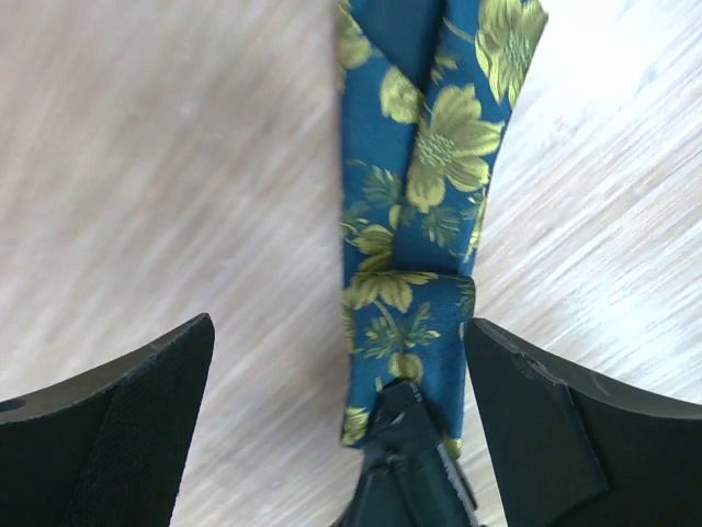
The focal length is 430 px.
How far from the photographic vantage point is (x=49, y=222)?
0.202 m

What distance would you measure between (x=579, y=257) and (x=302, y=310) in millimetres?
139

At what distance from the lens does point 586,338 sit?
0.229 meters

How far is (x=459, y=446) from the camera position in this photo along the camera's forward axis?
0.189 m

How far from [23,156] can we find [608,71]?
248 mm

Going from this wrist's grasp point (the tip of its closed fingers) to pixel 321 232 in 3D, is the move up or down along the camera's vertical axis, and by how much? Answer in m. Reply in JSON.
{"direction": "up", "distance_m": 0.034}

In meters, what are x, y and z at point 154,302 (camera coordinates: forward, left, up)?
(0.222, 0.102, -0.019)

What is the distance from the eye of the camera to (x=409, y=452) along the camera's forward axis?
0.176m

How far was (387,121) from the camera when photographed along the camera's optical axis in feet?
0.560

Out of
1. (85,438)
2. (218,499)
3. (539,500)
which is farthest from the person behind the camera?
(218,499)

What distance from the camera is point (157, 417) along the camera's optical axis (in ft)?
0.329

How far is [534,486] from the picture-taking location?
0.094 meters

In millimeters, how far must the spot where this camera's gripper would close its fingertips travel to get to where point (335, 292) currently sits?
69

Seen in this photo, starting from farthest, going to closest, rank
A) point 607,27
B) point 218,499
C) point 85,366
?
point 218,499, point 85,366, point 607,27

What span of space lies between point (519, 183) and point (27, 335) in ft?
0.873

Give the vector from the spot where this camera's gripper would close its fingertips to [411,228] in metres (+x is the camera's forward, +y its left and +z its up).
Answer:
(0.037, -0.029, 0.034)

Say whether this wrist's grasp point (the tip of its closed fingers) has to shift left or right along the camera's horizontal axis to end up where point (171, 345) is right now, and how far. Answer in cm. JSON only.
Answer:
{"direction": "left", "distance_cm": 4.3}

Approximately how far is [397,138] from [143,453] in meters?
0.138

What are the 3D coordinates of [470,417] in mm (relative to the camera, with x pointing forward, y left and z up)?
(259, -71, -92)

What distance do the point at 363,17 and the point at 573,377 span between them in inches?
5.55

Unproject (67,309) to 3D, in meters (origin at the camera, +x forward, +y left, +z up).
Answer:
(0.225, 0.150, -0.023)

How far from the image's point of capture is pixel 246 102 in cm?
17.6

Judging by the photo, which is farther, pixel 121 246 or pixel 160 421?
pixel 121 246

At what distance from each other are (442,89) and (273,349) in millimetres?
155

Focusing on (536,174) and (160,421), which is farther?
(536,174)

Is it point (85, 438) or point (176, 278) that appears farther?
point (176, 278)

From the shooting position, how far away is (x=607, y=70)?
0.168 metres
